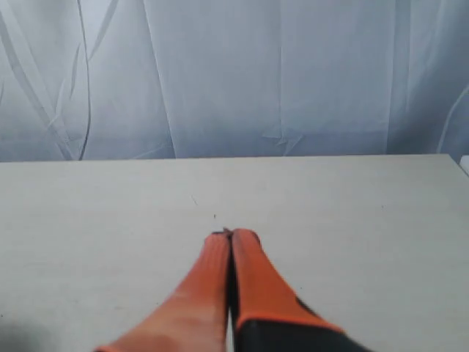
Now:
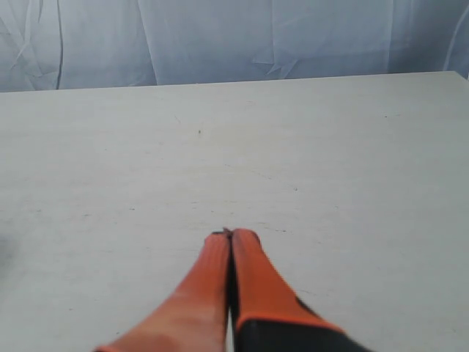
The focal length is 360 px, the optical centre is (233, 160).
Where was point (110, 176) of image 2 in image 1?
[135, 266]
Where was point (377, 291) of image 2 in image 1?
out of view
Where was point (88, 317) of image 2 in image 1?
out of view
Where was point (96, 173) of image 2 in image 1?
[122, 261]
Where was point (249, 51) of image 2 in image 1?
[259, 128]
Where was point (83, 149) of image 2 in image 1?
[110, 232]
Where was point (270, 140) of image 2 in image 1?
[276, 230]
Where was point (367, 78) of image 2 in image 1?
[366, 161]
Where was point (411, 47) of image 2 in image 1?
[408, 128]
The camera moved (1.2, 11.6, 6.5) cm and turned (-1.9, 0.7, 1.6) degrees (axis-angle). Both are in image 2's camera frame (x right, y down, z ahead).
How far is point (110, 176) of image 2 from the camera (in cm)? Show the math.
Same point in image 1: (135, 266)
Lens distortion: small
Without the rotation = (135, 266) rotated by (1.9, -0.7, -1.6) degrees = (134, 256)
Shift in y = 256 - 176 = 80 px
Pixels from centre = 256 - 160 = 96 px
Depth = (focal length * move down - pixels from centre * move ahead) / shift = (360 * 11.6 - 96 * 6.5) / 80 = (4176 - 624) / 80 = 3552 / 80 = 44.4 cm
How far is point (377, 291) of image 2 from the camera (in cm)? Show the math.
Same point in image 1: out of view, so can't triangulate
Depth ~ 29.9 cm
